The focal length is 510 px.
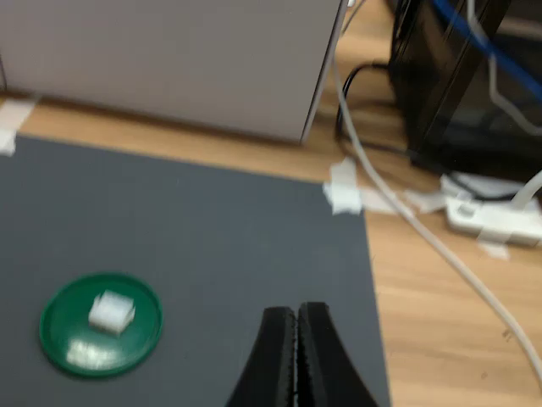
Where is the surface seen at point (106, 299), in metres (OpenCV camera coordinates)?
(-0.126, 0.075, 0.398)

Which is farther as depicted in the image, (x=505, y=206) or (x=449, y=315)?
(x=505, y=206)

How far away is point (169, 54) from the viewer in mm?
516

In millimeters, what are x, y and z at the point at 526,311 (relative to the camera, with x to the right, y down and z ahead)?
(231, 99, 470)

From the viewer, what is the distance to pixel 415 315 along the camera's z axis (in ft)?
1.462

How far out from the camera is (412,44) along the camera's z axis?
64.4 centimetres

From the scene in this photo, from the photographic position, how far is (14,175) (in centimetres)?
47.8

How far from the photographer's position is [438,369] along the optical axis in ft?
1.353

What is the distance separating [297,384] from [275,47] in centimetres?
40.1

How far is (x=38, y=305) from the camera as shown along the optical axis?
1.280 ft

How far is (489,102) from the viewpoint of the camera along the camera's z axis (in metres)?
0.538

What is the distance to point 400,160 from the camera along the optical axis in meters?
0.596

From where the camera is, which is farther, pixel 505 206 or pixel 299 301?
pixel 505 206

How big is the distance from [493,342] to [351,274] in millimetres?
130

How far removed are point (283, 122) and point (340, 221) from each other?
13.5 cm

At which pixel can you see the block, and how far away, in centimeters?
(112, 310), 38.6 centimeters

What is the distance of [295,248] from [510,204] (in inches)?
9.75

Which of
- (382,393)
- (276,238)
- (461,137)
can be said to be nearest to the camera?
(382,393)

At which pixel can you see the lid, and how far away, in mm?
(60,319), 381 mm
